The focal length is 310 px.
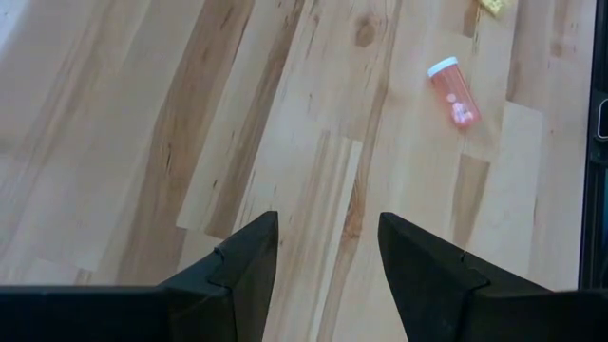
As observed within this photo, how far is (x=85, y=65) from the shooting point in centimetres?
26.2

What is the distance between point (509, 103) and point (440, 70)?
3.30 inches

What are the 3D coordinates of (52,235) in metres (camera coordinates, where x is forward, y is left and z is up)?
(0.238, 0.198, -0.048)

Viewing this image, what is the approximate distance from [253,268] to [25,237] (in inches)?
10.43

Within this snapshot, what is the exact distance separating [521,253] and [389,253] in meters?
0.269

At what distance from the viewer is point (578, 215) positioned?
1.002ft

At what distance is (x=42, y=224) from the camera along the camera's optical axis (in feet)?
0.781

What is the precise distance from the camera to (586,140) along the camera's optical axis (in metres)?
0.320

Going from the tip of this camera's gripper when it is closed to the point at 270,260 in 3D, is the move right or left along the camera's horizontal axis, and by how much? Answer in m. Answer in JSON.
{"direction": "left", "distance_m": 0.020}

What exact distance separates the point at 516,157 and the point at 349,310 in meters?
0.224

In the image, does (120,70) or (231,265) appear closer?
(231,265)

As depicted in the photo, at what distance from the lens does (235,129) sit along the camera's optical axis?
0.271 m

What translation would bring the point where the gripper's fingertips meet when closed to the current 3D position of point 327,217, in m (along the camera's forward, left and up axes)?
(0.161, -0.008, -0.019)

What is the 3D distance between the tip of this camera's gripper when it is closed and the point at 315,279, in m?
0.167

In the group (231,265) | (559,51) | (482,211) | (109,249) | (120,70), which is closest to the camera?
(231,265)

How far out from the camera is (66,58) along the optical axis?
0.260m

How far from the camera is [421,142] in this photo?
0.294 m

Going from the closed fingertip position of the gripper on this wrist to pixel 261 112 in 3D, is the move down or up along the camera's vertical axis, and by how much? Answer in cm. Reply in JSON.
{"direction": "up", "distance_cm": 7.4}

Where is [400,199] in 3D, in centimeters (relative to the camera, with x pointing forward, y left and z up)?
(28.2, -8.7, -2.4)

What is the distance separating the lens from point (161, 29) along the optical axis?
27.6 cm

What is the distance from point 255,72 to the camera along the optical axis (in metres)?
0.282

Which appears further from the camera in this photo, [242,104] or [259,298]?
[242,104]

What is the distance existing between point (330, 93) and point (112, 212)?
0.213 metres

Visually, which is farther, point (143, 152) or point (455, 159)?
point (455, 159)

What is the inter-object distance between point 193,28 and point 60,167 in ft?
0.538

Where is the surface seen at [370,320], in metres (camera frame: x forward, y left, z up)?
(0.262, -0.055, -0.126)

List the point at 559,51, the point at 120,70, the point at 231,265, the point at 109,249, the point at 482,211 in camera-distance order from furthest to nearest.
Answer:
1. the point at 559,51
2. the point at 482,211
3. the point at 120,70
4. the point at 109,249
5. the point at 231,265
